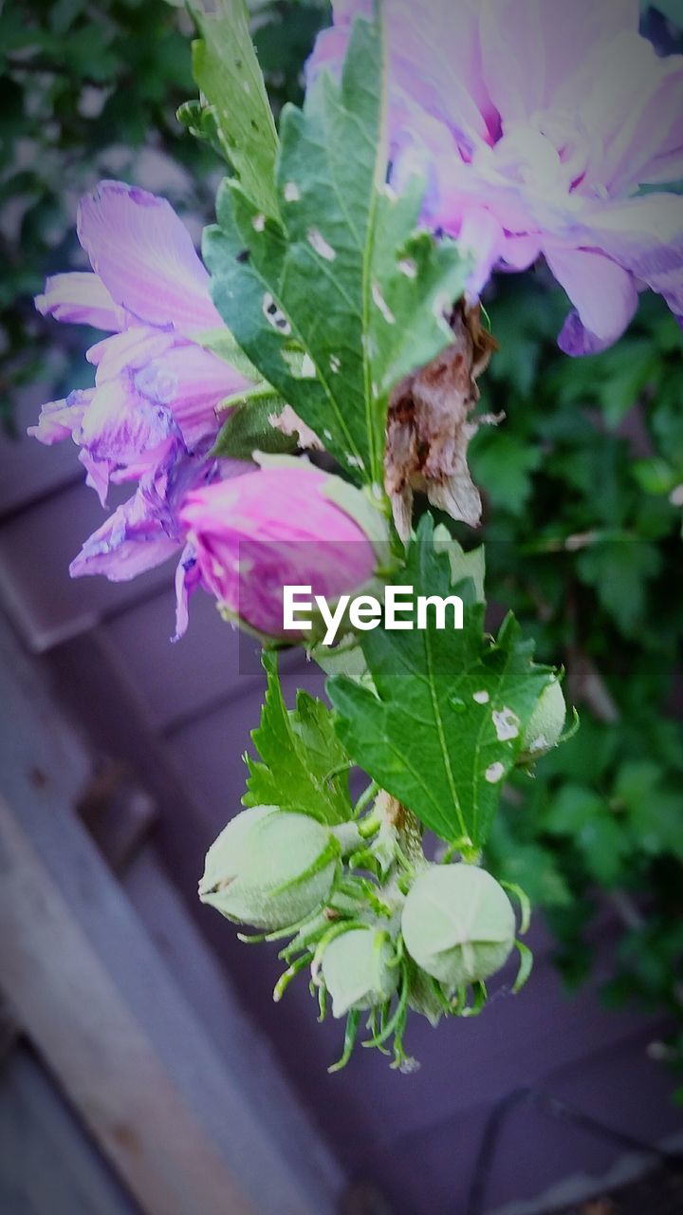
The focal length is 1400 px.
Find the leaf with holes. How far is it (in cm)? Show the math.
Pixel: (336, 268)
Endpoints: (354, 27), (354, 478)
Size in the image = 478 − 27 = 451 px
Real size ≈ 6.2 cm
Depth = focal length × real size / size in the image = 1400 × 6.2 / 451 = 19.2 cm
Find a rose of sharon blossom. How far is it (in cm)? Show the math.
Pixel: (141, 342)
Endpoints: (134, 189), (141, 476)
Size in the image = √((141 − 134)² + (476 − 189)²) = 287 px
Real size ≈ 4.5 cm
Depth = focal length × real size / size in the image = 1400 × 4.5 / 287 = 22.0 cm
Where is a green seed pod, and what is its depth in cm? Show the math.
Pixel: (270, 868)
Endpoints: (199, 892), (338, 843)
Size in the image = √((338 − 199)² + (892 − 843)²) = 147 px
Real size ≈ 2.2 cm
Depth = focal length × real size / size in the image = 1400 × 2.2 / 147 = 21.0 cm
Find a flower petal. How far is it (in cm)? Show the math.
Pixel: (146, 258)
Endpoints: (94, 192), (202, 329)
Size in the image = √((202 − 94)² + (329 − 192)²) = 174 px
Real size ≈ 2.7 cm
Depth = focal length × real size / size in the image = 1400 × 2.7 / 174 = 21.7 cm
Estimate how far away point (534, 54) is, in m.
0.21
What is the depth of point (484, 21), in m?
0.21
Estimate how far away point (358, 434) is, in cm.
20.1
